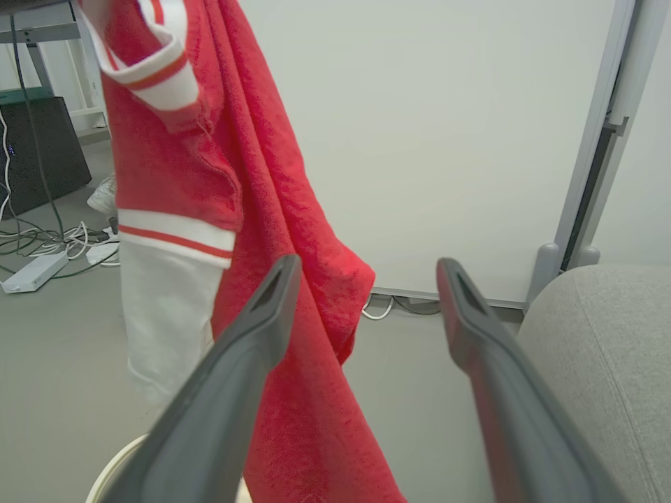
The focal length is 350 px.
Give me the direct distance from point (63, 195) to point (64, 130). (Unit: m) 0.336
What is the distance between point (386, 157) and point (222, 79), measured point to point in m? 0.585
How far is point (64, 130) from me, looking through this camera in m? 1.868
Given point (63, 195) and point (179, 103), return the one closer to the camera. point (179, 103)
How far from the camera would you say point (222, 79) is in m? 0.132
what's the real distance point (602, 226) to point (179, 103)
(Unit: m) 0.775
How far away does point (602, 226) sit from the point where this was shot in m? 0.624
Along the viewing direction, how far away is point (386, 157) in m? 0.684
